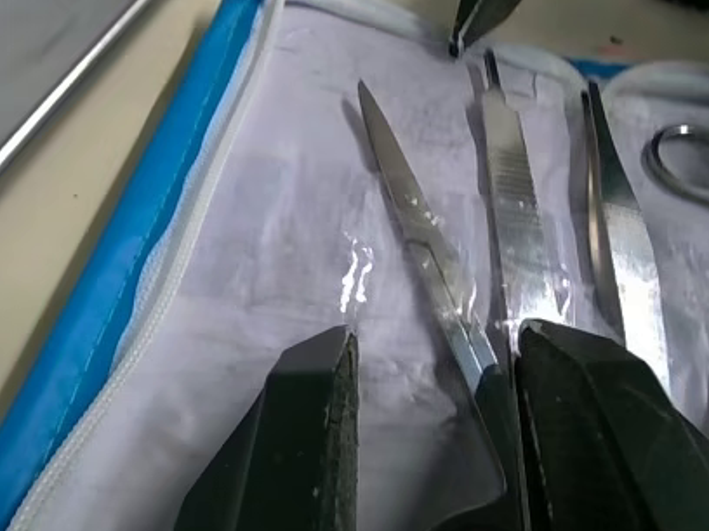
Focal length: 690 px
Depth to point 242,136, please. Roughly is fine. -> 5 in from the camera.
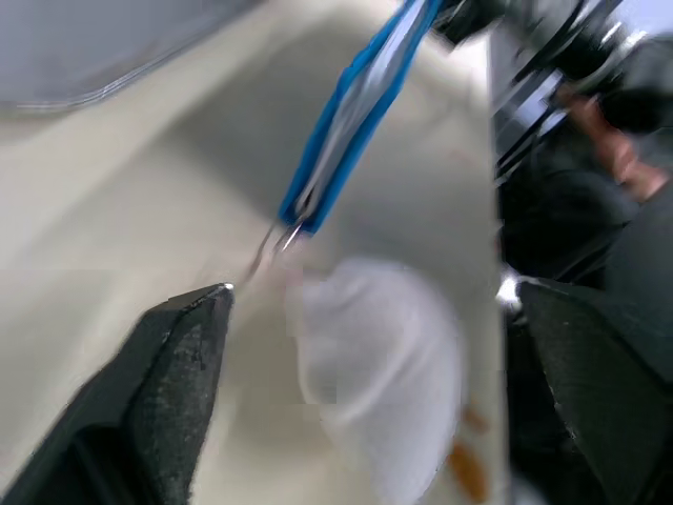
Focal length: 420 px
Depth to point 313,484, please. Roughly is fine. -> 5 in from the camera.
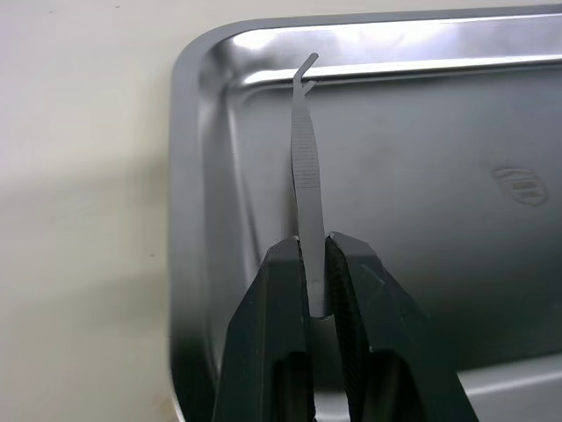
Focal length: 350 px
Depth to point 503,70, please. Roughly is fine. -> 8 in from the camera.
